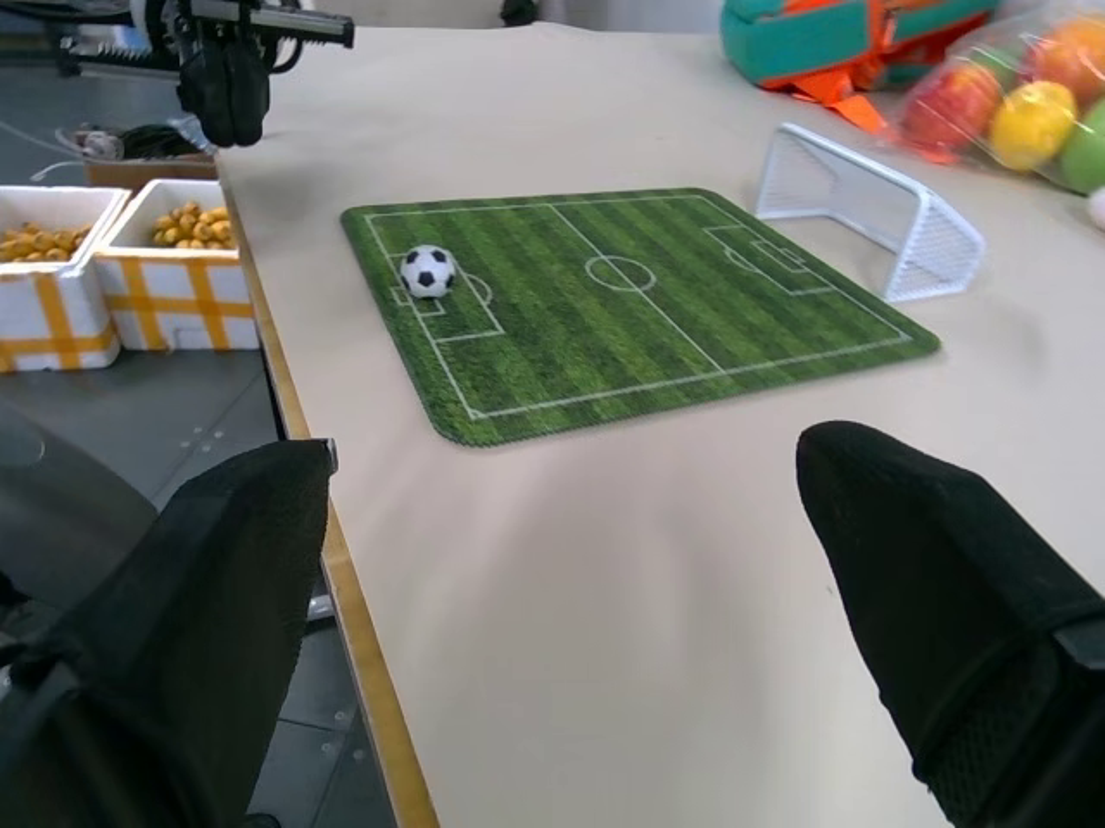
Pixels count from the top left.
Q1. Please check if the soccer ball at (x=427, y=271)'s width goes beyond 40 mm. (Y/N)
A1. N.

